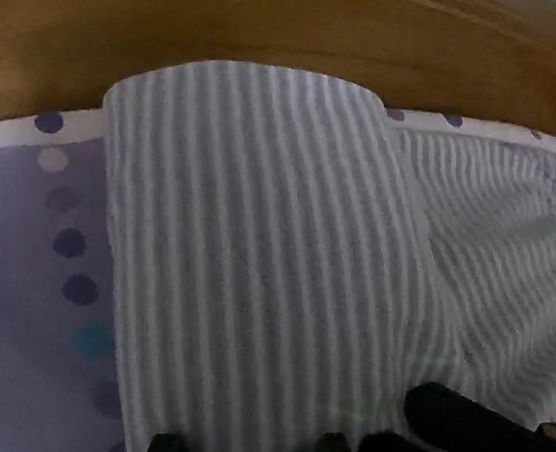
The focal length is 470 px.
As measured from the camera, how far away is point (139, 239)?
0.442 feet

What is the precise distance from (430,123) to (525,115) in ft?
0.33

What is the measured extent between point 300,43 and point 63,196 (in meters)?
0.12

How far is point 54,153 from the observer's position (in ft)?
0.53

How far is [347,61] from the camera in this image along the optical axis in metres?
0.22

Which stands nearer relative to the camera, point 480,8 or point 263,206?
point 263,206

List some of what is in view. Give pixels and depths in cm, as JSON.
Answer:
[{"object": "striped trousers", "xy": [254, 287], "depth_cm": 13.2}]

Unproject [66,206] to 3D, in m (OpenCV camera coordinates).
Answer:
(-0.073, -0.009, 0.151)

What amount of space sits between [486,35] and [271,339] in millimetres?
206

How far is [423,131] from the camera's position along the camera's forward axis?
232mm

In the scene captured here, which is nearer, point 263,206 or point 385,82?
point 263,206

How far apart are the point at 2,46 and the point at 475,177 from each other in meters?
0.22

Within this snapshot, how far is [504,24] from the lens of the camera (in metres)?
0.22

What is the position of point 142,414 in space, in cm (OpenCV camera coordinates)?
(-3.7, 5.1, 11.6)

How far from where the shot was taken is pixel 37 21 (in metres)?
0.15

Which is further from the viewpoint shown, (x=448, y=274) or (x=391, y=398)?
(x=448, y=274)

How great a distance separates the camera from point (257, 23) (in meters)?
0.19

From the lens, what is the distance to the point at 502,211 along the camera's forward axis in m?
0.22
